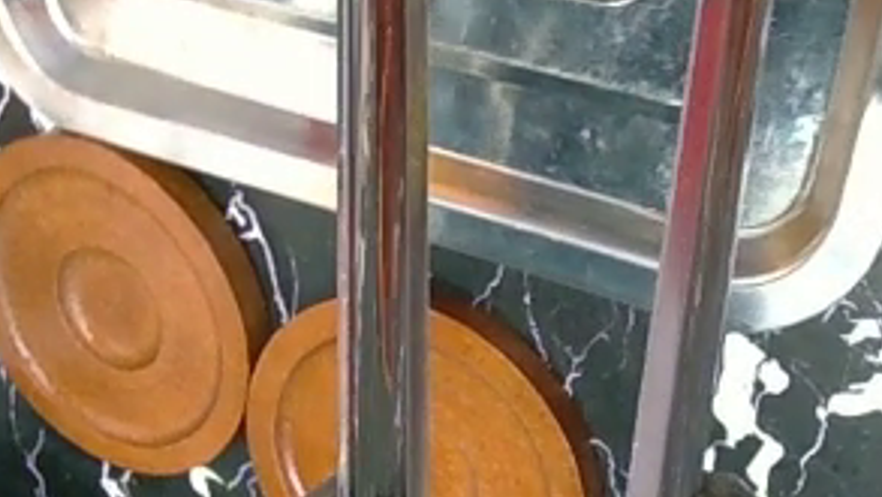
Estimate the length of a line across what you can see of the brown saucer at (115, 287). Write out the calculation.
Physical span ≈ 10.5 cm
Edges: (15, 145), (219, 451)
Span in the image = √((219 - 15)² + (451 - 145)²) = 368 px
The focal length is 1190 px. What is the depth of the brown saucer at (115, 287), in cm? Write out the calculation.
Depth = focal length × physical span / span in the image = 1190 × 10.5 / 368 = 34.0 cm
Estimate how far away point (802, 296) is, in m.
0.260
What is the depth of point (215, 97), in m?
0.315
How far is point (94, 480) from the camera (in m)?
0.406
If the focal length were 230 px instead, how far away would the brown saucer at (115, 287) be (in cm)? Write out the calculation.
Depth = focal length × physical span / span in the image = 230 × 10.5 / 368 = 6.6 cm
